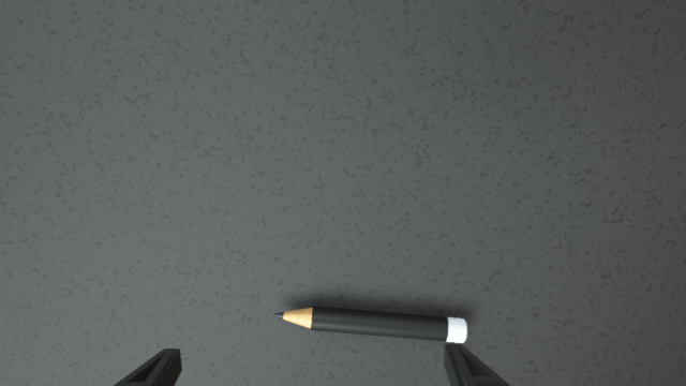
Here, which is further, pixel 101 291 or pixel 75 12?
pixel 101 291

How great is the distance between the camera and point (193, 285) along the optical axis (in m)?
0.297

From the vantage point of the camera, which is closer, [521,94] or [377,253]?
[521,94]

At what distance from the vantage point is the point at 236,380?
313 mm

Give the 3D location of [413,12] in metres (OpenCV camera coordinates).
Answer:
(0.035, -0.089, 0.260)

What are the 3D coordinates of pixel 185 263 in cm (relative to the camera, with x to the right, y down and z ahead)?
(-8.7, 3.9, 29.4)

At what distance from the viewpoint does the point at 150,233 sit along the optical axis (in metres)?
0.289

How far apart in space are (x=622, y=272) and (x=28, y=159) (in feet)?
1.079

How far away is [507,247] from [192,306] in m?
0.180

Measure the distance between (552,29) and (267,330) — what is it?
22.2cm

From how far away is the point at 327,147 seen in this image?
0.277m

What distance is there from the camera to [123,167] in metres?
0.279

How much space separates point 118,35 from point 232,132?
2.83 inches

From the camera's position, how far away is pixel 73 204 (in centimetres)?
28.4

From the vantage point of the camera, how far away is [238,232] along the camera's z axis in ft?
0.949

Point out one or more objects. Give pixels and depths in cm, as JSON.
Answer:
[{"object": "marker", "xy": [378, 323], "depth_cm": 29.0}]

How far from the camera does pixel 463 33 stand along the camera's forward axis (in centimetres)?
26.3
